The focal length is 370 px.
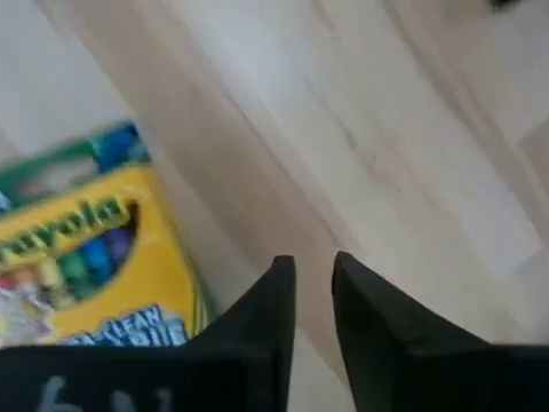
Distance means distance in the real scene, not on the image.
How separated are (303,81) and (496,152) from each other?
97 mm

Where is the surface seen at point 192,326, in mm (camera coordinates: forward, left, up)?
(126, 28, -41)

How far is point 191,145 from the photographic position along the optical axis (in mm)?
151

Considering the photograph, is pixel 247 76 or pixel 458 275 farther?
pixel 458 275

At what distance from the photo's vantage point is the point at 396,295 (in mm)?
77

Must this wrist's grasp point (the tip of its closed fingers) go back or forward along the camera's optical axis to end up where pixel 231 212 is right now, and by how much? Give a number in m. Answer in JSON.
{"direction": "forward", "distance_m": 0.047}

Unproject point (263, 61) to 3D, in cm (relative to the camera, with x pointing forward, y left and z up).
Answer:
(15.3, 0.4, 6.0)

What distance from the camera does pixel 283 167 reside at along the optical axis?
0.157 metres

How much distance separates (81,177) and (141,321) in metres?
0.063

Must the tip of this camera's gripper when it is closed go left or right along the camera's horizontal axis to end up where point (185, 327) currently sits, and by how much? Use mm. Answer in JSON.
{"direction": "left", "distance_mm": 42}

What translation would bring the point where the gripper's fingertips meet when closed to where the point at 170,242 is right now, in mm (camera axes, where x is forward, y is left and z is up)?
(14, 46, 7)

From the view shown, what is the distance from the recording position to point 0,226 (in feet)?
0.377

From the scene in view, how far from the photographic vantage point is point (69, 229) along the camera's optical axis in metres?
0.118

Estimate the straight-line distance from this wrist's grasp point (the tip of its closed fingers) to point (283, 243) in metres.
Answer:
0.052

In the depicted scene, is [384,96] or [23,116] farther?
[384,96]

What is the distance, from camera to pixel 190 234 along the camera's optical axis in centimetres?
15.4

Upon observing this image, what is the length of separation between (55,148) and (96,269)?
0.057 m

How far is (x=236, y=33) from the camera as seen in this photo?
151 millimetres

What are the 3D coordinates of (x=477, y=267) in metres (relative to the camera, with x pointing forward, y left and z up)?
(0.174, -0.097, -0.029)

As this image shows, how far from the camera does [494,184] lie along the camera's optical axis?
173 mm

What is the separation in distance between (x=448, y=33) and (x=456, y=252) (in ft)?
0.325

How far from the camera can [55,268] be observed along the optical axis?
11.8 centimetres

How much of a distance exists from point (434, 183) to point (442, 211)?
1.3 cm
